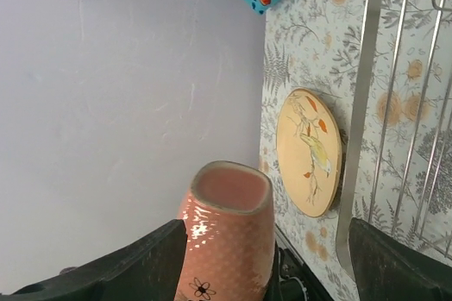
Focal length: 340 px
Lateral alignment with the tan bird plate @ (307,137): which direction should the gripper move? right
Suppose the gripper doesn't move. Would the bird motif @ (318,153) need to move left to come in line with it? yes
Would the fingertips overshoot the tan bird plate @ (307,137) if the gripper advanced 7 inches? no
